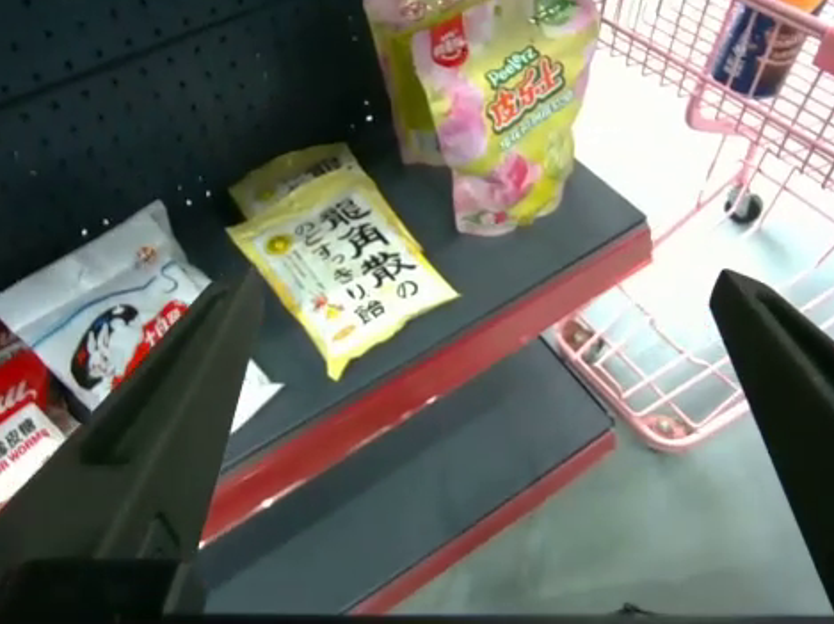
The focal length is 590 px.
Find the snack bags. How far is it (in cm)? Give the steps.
Location: (345, 249)
Edge pixels: (284, 303), (399, 222)
Span in the image = sqrt((399 - 284)^2 + (303 - 222)^2) = 141 px
Physical span: about 13.1 cm
Depth = focal length * physical span / span in the image = 590 * 13.1 / 141 = 54.8 cm
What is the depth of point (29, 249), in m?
0.545
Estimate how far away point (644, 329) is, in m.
1.060
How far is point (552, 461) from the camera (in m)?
0.845
